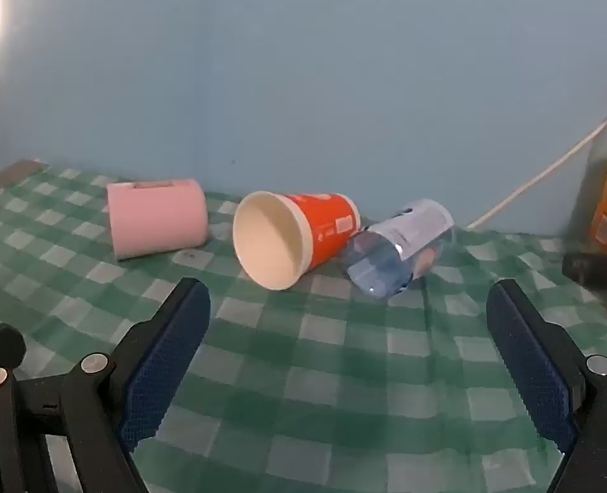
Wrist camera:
Any idea how far the point at (x=128, y=150) is from the point at (x=374, y=155)? [centimetres] Just the number.
Answer: 34.2
What depth does the camera see the point at (x=488, y=252) at? [centimetres] Just the number.
Answer: 41.0
how far is it the point at (x=171, y=63) to the point at (x=490, y=473)
[centimetres] Just the number.
Answer: 52.2
Need depth of the point at (x=128, y=150) from the camera. [centimetres] Just the number.
Answer: 50.3
how far away is the point at (x=43, y=247) from the camera in this shot
[centimetres] Just the number.
Answer: 35.0
Tell me how far into the scene the point at (x=171, y=63) sits, measured from the camera. [centimetres] Just the number.
Answer: 43.2
How far off is the point at (x=374, y=155) from whoever took this picture? [centimetres] Just the number.
Answer: 45.2
